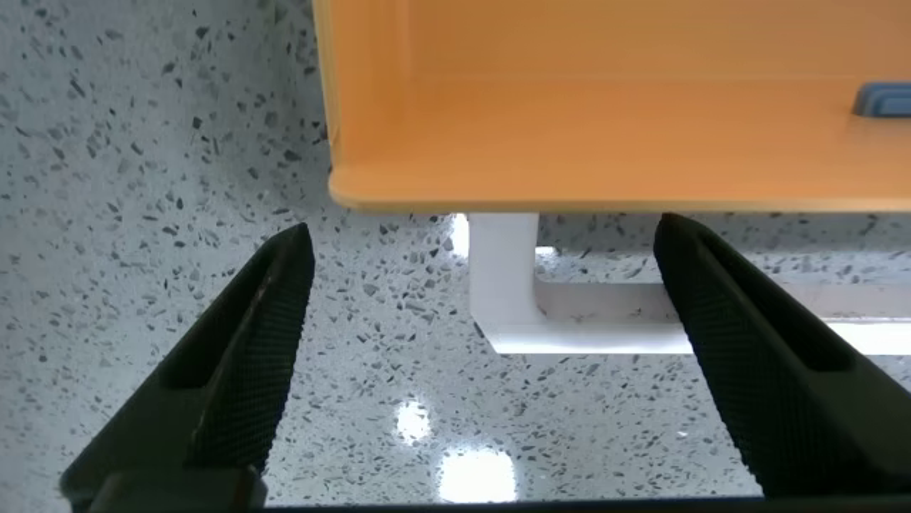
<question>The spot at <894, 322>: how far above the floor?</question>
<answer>3.4cm</answer>
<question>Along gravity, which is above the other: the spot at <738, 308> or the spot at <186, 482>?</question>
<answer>The spot at <186, 482></answer>
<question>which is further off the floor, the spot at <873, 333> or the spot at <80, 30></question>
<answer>The spot at <873, 333></answer>
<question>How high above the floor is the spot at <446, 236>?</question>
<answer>0.0cm</answer>
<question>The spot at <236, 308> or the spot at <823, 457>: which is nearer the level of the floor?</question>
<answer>The spot at <236, 308></answer>
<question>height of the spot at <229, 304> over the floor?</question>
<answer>5.2cm</answer>
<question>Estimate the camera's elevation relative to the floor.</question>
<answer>12.2cm</answer>
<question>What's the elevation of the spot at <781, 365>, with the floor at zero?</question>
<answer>6.9cm</answer>
